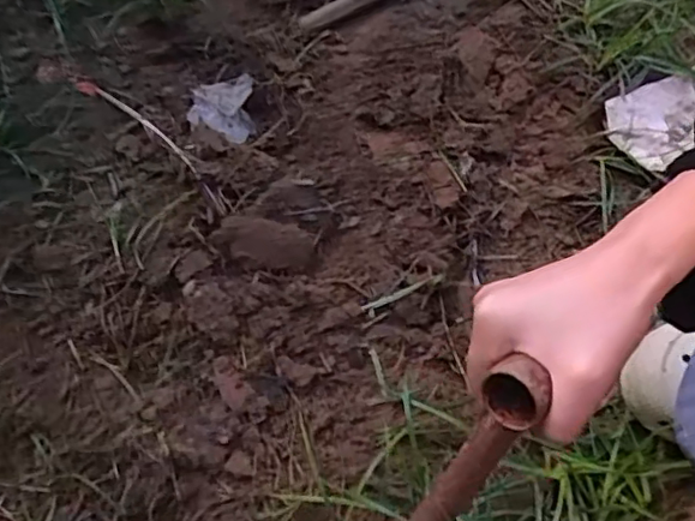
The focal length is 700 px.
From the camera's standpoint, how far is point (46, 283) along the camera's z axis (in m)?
0.568

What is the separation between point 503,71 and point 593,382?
46.8 centimetres

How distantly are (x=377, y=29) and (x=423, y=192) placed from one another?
0.753 ft

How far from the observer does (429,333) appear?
0.562 meters

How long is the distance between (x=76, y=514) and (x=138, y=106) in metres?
0.372

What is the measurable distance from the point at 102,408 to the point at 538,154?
17.42 inches

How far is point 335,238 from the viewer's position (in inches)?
23.64

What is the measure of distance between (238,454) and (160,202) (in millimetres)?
221

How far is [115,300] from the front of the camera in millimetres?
557

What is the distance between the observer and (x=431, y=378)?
54.3cm

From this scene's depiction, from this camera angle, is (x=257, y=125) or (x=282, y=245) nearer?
(x=282, y=245)

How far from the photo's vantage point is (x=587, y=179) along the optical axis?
649mm

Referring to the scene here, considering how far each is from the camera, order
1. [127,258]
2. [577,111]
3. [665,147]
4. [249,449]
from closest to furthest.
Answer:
[249,449] < [127,258] < [665,147] < [577,111]

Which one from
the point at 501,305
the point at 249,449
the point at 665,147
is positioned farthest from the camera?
the point at 665,147

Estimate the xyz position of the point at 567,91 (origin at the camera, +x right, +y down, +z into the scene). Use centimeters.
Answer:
(22.4, -17.2, 70.9)

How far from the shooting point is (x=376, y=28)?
29.46 inches

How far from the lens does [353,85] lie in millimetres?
710

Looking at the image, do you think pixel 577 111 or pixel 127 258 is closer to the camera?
pixel 127 258

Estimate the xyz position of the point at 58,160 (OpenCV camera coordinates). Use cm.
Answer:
(-25.3, -8.8, 62.9)

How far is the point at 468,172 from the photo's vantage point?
628mm

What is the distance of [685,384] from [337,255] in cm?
28.3

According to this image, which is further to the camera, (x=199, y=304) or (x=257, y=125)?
(x=257, y=125)

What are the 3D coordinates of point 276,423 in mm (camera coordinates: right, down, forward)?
(-52, 120, 520)
